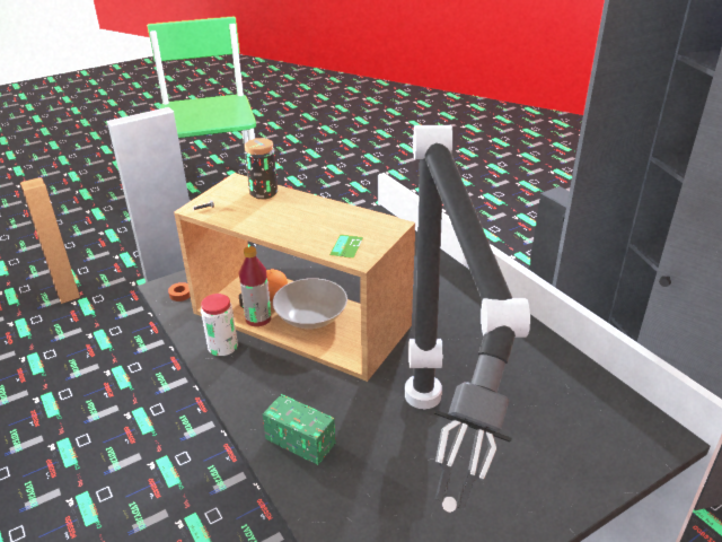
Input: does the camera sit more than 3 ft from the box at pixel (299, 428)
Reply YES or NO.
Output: YES
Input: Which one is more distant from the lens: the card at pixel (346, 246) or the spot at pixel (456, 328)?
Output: The spot at pixel (456, 328)
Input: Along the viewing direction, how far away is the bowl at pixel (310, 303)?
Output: 5.9 ft
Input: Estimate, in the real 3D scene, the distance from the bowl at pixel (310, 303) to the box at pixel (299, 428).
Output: 1.6 ft
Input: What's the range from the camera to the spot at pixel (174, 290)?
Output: 6.1 ft
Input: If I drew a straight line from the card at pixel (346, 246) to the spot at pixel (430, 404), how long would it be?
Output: 1.3 ft
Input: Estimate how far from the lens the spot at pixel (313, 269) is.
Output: 6.4 ft
